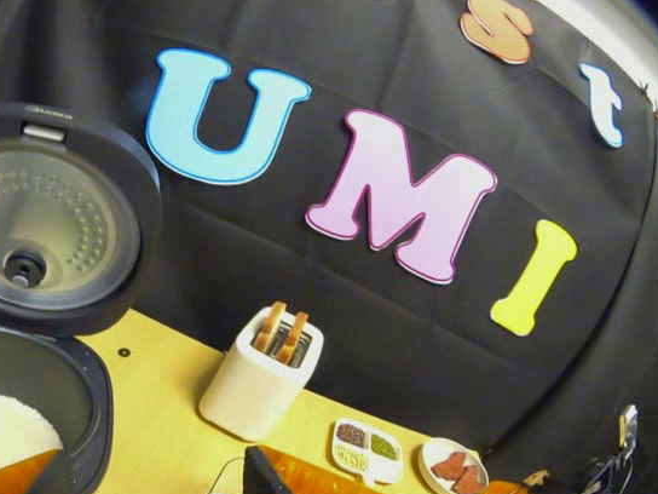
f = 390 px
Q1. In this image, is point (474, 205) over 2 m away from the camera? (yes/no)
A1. No

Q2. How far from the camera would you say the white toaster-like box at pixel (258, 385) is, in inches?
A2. From where the picture was taken, the white toaster-like box at pixel (258, 385) is about 19.6 in away.

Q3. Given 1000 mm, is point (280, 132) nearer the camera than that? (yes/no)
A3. Yes

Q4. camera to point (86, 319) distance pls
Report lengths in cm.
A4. The z-distance from the camera to point (86, 319) is 32.2 cm.

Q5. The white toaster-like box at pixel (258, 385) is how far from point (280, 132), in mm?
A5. From point (280, 132) to the white toaster-like box at pixel (258, 385) it is 557 mm.

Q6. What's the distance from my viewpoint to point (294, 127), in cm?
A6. The camera sees point (294, 127) at a depth of 77.7 cm.

